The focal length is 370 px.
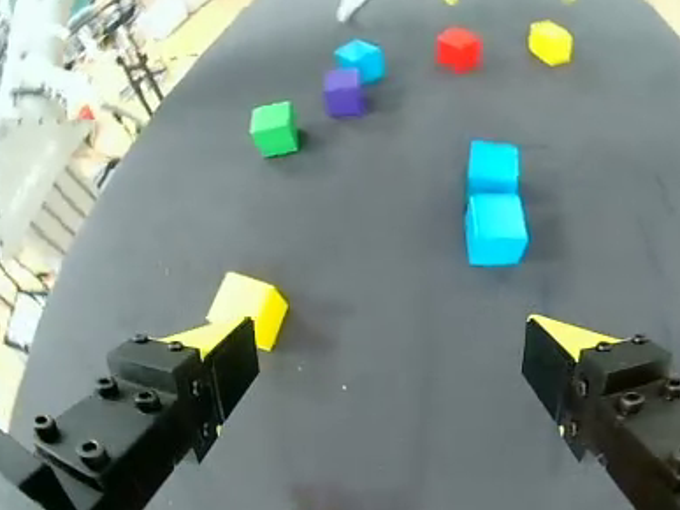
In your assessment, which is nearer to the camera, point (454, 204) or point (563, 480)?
point (563, 480)

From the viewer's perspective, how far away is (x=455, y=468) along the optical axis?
0.158 m

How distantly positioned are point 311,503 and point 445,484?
67 millimetres

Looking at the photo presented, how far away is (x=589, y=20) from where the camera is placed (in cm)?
32.7

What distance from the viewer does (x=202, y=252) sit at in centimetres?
25.2

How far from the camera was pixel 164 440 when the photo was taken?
0.059 m

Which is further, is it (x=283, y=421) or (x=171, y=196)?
(x=171, y=196)

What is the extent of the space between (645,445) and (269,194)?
260 millimetres

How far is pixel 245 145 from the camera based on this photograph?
0.987 feet

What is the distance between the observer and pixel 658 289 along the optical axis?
0.172 m

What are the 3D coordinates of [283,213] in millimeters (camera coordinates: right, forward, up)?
(-39, 256, 28)

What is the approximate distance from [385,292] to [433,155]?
4.43 inches

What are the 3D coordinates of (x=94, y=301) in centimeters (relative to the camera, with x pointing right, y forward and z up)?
(-19.6, 24.7, -4.5)

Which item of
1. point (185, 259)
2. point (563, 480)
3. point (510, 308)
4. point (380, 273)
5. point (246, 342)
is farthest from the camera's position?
point (185, 259)

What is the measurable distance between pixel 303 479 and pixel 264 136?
0.230m

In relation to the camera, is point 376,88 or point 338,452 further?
point 376,88

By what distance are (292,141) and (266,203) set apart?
0.174ft

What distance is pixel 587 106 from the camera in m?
0.256

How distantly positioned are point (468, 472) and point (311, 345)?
108 mm

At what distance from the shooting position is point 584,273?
0.191m

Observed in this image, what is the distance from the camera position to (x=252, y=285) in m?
0.195

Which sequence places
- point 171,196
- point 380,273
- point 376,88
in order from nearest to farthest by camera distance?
point 380,273
point 171,196
point 376,88

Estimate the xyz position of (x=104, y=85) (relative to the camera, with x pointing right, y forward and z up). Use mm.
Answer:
(-1804, 2131, 1115)
